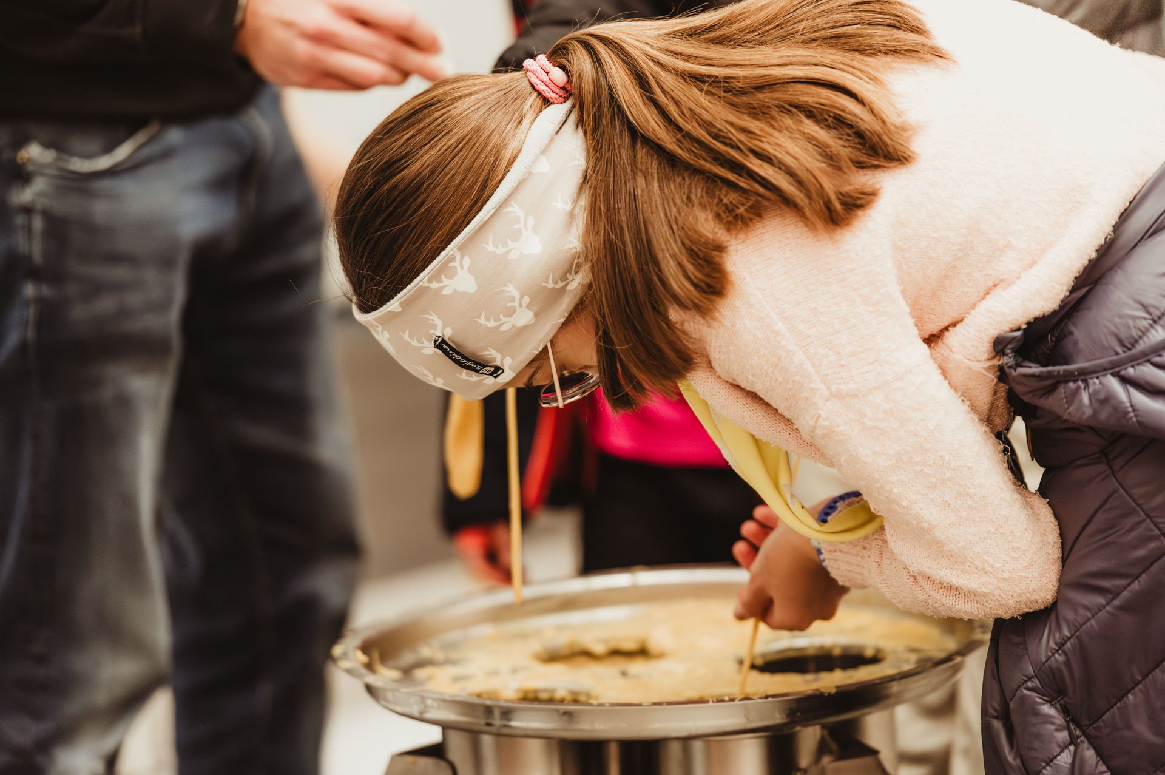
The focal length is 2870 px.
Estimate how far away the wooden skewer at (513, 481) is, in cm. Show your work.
Endpoints: (511, 387), (518, 602)
Real span ≈ 16.1 cm
Span in pixels = √((518 - 511)² + (602 - 387)²) = 215 px
Depth = focal length · real span / span in pixels = 2870 · 16.1 / 215 = 214.9 cm
